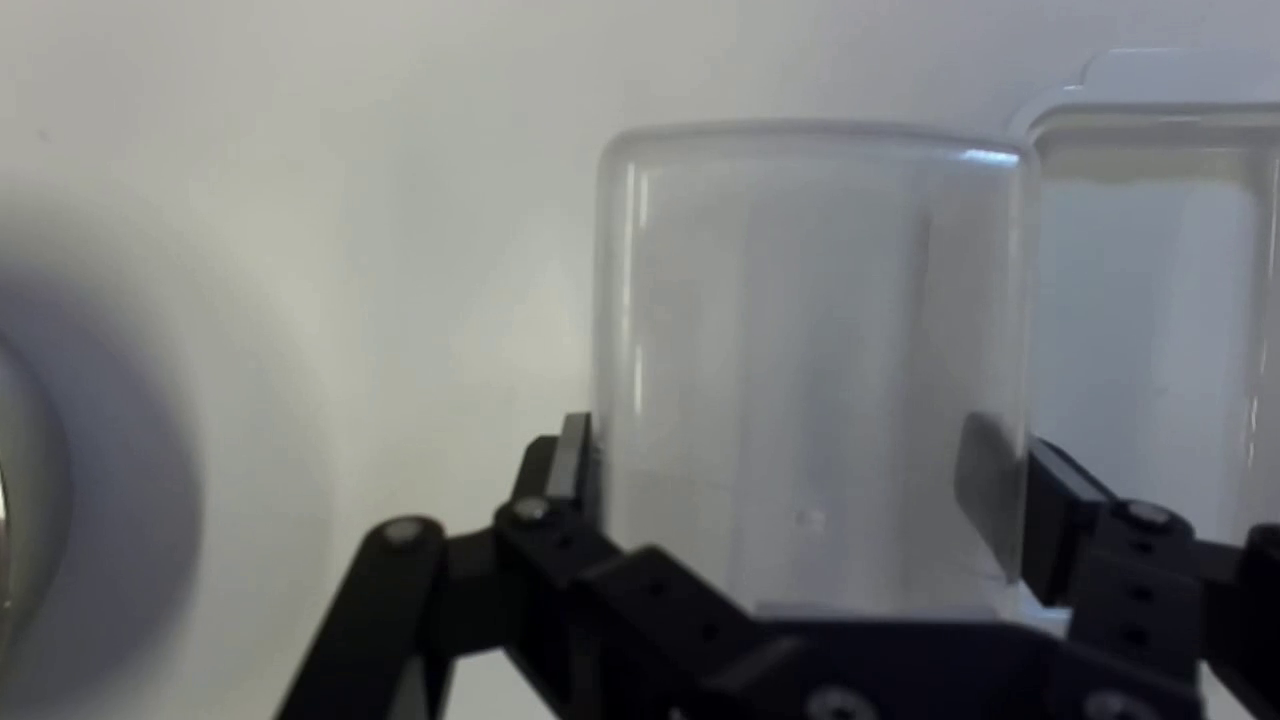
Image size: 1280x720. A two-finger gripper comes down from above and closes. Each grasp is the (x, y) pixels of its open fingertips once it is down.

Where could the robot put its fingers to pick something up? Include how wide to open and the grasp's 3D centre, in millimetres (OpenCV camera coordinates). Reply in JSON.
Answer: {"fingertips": [[955, 230], [1078, 77]], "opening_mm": 57, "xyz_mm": [115, -64, 227]}

